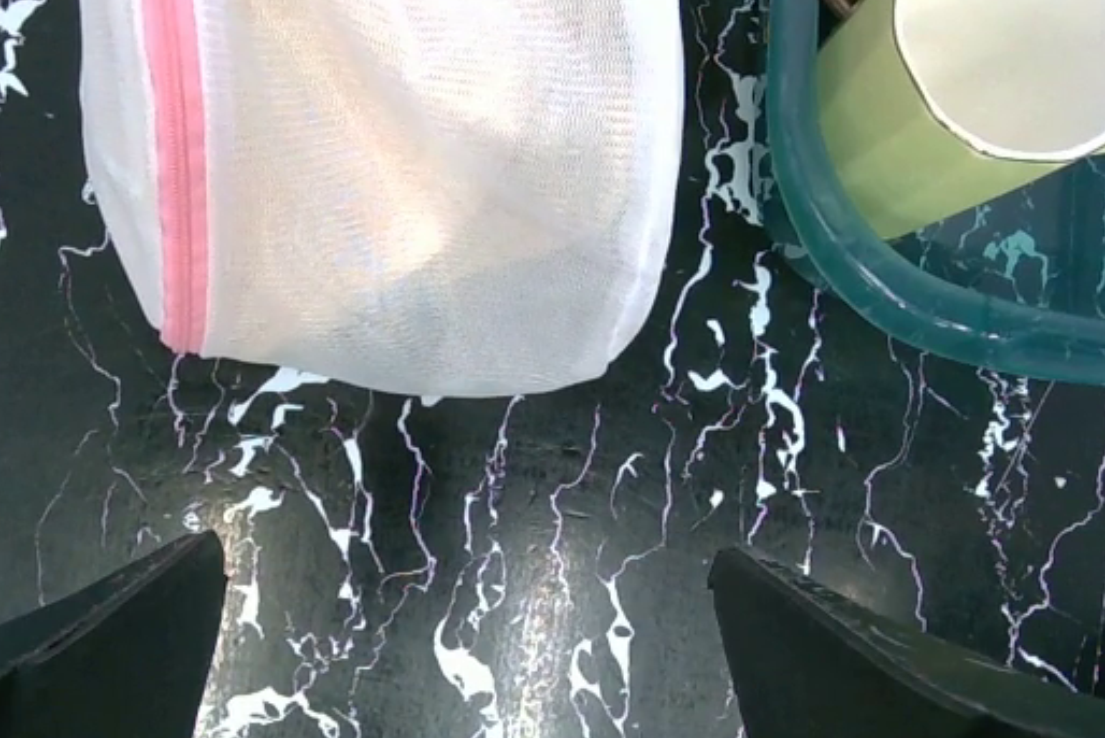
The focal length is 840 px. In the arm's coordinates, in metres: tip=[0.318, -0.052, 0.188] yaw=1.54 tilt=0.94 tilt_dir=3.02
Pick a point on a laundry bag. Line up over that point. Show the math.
Laundry bag: at (383, 155)
Spot straight below the gripper: (421, 535)
Gap right in the image ≈ -0.018 m
Gap up in the image ≈ 0.093 m
Image right, in the arm's axes = (cos(yaw), sin(yaw)) = (cos(1.54), sin(1.54)) = (0.031, 1.000)
Image up, in the arm's axes = (-sin(yaw), cos(yaw)) = (-1.000, 0.031)
Move = gap right * image right + gap up * image up = -0.018 * (0.031, 1.000) + 0.093 * (-1.000, 0.031) = (-0.094, -0.015) m
Target = tip + move = (0.318, -0.052) + (-0.094, -0.015) = (0.224, -0.067) m
Length of the move = sqrt((-0.094)^2 + (-0.015)^2) = 0.095 m
Already lined up (within 0.02 m)? 0.095 >= 0.02, so no
